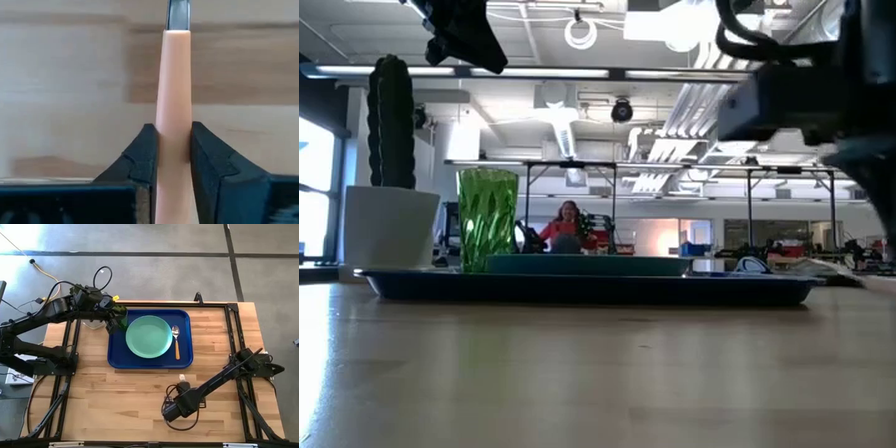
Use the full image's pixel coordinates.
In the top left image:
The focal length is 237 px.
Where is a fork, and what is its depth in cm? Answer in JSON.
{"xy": [173, 100], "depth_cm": 9.8}
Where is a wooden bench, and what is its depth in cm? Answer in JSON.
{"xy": [19, 56], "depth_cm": 12.1}
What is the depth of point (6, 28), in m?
0.117
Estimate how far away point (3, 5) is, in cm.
11.4
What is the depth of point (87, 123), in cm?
13.2
